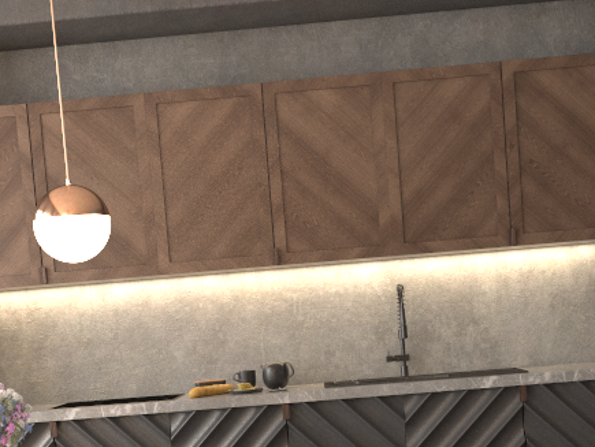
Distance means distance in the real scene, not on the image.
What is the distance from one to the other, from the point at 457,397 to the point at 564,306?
3.06 ft

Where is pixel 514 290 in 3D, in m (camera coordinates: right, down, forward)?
(1.10, 0.34, 6.18)

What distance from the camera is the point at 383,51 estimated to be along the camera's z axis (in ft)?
20.6

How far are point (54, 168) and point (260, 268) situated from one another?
1107 millimetres

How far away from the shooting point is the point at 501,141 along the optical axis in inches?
232

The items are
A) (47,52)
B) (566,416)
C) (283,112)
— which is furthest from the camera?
(47,52)

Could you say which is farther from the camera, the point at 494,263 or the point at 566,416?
the point at 494,263

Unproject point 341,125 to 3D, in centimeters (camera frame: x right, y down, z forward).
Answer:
(21, -46, 592)

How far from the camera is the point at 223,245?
588cm

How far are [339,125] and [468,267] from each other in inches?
39.1

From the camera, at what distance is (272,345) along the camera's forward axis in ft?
20.3

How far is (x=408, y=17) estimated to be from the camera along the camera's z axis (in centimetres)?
630

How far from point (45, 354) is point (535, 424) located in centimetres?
251

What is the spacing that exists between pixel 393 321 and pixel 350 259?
514mm

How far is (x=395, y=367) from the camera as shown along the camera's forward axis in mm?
6159

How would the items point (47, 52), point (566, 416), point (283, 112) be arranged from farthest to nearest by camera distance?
1. point (47, 52)
2. point (283, 112)
3. point (566, 416)

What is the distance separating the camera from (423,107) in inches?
233

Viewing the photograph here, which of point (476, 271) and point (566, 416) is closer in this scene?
point (566, 416)

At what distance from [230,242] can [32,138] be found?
107 cm

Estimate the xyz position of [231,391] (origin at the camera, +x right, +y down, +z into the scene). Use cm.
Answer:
(-31, 80, 574)

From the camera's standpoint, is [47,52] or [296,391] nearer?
[296,391]

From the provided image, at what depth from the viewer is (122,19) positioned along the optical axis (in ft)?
19.5

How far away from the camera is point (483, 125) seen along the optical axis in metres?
5.90
